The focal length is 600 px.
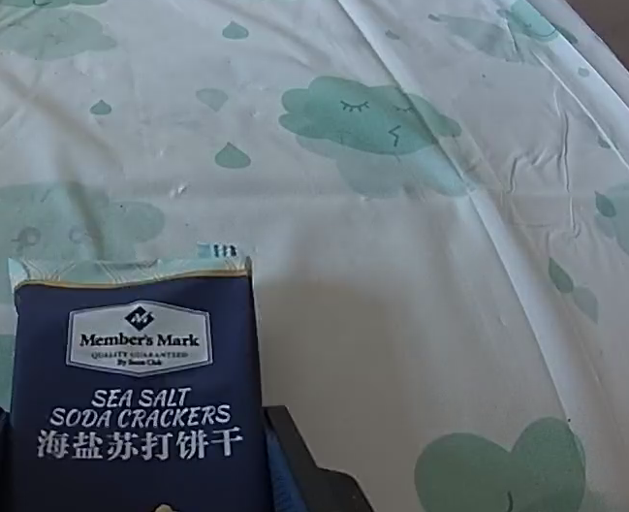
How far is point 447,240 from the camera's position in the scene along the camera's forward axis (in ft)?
0.614

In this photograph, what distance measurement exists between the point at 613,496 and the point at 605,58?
28.8cm

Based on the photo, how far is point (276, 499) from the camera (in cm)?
10.1

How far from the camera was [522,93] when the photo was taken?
0.881ft

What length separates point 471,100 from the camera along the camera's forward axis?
25.0cm

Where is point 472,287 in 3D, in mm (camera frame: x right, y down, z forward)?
(49, 9, 177)

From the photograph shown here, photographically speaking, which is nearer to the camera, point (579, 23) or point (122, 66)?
point (122, 66)

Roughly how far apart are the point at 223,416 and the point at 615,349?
13.6cm

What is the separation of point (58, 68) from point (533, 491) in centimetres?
21.2

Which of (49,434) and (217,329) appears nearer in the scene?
(49,434)

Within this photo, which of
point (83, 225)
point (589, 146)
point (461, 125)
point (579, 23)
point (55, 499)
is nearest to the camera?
point (55, 499)

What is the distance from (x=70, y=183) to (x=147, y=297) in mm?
64

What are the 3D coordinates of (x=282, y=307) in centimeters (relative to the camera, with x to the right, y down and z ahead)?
(-0.8, 1.3, 15.5)

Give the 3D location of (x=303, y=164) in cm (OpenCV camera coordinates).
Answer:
(-0.3, -3.0, 19.4)

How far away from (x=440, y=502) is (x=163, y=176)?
0.121 meters

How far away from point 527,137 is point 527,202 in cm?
4.4

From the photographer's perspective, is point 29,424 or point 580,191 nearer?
point 29,424

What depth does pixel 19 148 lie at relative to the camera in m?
0.170

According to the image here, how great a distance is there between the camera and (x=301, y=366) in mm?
145

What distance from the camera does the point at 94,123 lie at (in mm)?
186

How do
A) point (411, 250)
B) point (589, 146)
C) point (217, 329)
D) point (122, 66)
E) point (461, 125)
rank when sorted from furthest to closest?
point (589, 146)
point (461, 125)
point (122, 66)
point (411, 250)
point (217, 329)

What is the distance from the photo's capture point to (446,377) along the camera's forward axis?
0.153 meters

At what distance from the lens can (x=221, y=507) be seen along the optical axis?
99mm
